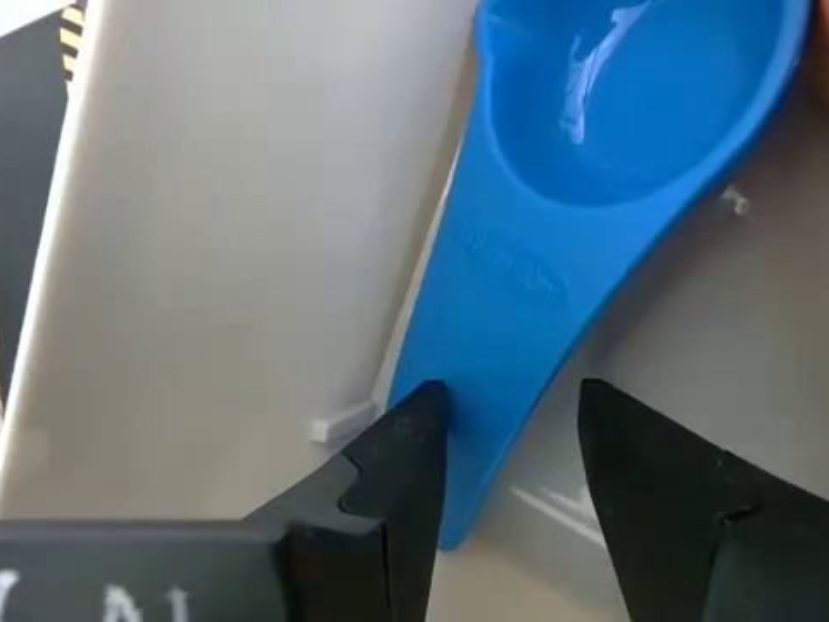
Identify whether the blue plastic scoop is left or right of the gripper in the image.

Pretty sure it's right.

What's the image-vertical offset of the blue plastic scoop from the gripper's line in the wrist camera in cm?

Shift 5.9 cm up to line up.

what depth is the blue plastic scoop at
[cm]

Somewhere near 9.3 cm.

